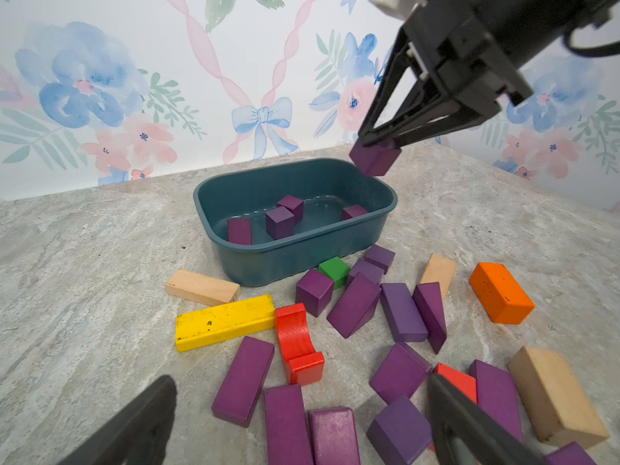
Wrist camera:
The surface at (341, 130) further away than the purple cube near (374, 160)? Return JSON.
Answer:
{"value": true}
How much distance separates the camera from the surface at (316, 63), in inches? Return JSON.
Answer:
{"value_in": 22.7}
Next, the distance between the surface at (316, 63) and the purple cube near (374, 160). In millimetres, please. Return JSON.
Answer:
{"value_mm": 462}
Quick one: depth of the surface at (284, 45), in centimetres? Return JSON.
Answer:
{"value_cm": 52.4}
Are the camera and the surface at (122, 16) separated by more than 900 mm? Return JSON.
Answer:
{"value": false}
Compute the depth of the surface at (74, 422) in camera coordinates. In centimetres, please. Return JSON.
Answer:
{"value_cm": 18.3}
